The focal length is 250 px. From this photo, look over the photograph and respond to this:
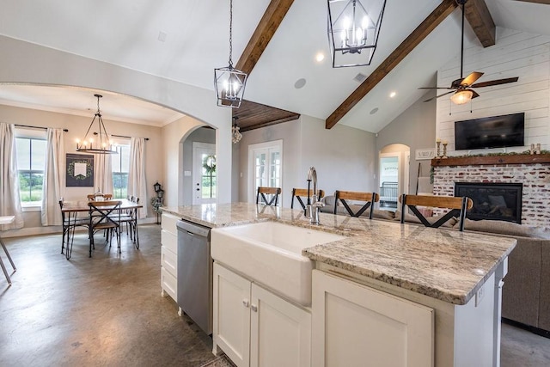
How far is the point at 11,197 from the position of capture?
5059 mm

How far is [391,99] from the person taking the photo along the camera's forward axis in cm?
616

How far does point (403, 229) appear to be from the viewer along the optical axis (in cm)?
164

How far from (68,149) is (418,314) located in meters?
7.23

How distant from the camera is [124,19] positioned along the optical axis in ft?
9.03

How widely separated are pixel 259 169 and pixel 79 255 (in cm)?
409

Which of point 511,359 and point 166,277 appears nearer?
point 511,359

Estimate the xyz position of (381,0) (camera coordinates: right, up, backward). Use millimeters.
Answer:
(1550, 2674, -3637)

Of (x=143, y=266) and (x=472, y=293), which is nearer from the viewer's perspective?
(x=472, y=293)

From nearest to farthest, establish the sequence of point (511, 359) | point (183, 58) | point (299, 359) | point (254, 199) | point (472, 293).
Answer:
1. point (472, 293)
2. point (299, 359)
3. point (511, 359)
4. point (183, 58)
5. point (254, 199)

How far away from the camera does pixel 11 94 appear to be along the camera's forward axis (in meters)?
4.70

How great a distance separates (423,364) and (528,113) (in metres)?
6.06

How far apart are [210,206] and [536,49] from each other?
643 centimetres

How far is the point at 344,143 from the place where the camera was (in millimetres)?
6434

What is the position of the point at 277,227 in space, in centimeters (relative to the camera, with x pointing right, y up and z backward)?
(2, -36, -202)

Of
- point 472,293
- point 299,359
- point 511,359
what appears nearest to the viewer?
point 472,293

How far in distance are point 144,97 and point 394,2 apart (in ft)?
12.8

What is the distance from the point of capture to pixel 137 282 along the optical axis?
3074 mm

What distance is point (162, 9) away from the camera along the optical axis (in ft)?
9.06

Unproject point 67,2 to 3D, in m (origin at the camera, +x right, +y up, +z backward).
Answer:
(-2.05, 1.79, -2.46)

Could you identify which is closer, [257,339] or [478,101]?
[257,339]

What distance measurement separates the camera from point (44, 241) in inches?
189

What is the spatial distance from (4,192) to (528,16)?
33.4 ft
